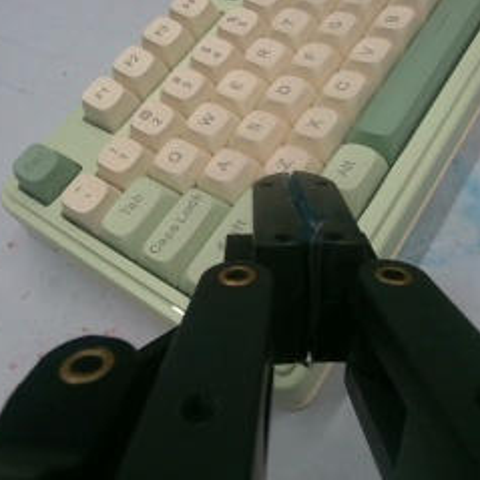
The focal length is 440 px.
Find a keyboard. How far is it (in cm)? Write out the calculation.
Position in the image: (334, 87)
Endpoints: (15, 161), (448, 161)
Size in the image = 448 - 15 = 433 px
Real size: about 15.7 cm
Distance from the camera = focal length * real size / size in the image = 440 * 15.7 / 433 = 16.0 cm
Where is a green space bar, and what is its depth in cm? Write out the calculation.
Position in the image: (396, 111)
Endpoints: (402, 57), (442, 84)
Size in the image = sqrt((442 - 402)^2 + (84 - 57)^2) = 48 px
Real size: about 1.7 cm
Distance from the camera = focal length * real size / size in the image = 440 * 1.7 / 48 = 15.6 cm
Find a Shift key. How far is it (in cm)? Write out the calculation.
Position in the image: (197, 213)
Endpoints: (154, 271), (209, 194)
Size in the image = sqrt((209 - 154)^2 + (271 - 194)^2) = 95 px
Real size: about 3.0 cm
Distance from the camera = focal length * real size / size in the image = 440 * 3.0 / 95 = 13.9 cm
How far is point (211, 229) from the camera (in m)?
0.141
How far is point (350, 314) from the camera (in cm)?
8.6
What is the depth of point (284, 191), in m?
0.109
